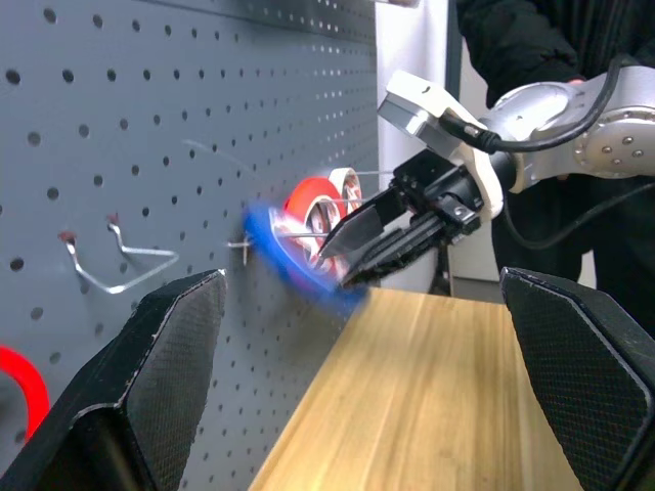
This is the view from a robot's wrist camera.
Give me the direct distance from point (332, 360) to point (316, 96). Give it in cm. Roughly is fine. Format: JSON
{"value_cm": 31}
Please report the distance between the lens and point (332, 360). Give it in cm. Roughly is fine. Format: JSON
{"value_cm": 49}
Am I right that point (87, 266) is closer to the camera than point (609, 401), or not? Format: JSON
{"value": false}
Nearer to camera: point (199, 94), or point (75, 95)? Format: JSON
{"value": "point (75, 95)"}
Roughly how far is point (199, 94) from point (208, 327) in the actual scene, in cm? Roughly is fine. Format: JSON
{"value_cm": 23}
